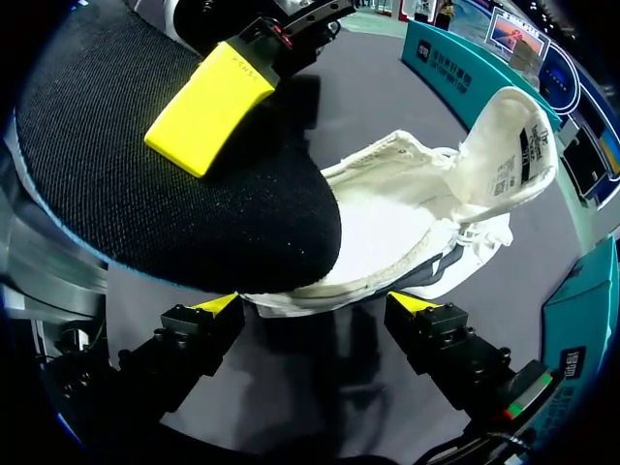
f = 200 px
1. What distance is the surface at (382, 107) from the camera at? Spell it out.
Eleven inches.
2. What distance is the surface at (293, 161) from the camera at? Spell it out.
Three inches.
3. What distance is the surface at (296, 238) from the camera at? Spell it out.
Three inches.
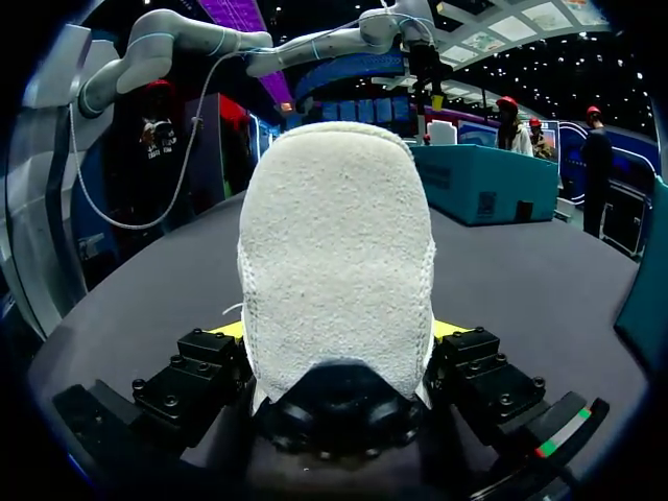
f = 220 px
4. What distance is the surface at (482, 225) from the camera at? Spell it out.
Thirteen inches.
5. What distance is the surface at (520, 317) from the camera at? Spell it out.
Five inches.
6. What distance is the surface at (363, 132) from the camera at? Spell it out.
Three inches.
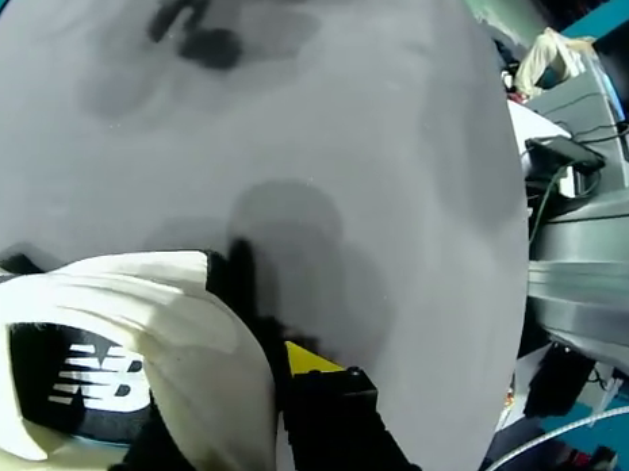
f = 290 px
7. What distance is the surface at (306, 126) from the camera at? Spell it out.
Seven inches.
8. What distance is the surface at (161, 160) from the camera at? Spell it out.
Six inches.
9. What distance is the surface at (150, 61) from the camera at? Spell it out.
Six inches.
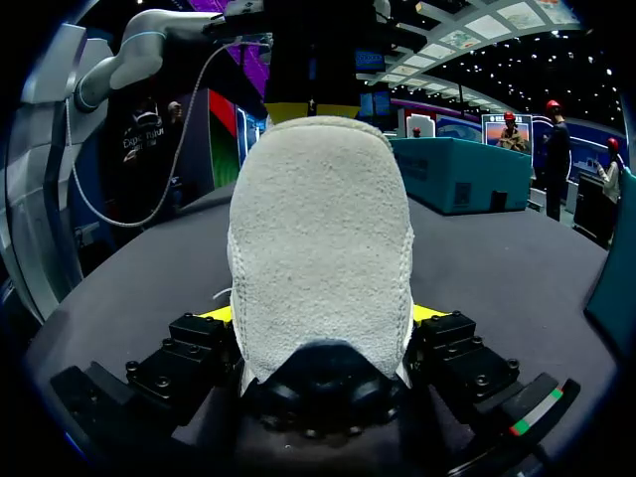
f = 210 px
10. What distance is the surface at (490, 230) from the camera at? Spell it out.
Eleven inches.
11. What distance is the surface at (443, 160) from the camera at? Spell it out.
Thirteen inches.
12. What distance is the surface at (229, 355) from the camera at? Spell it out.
Three inches.
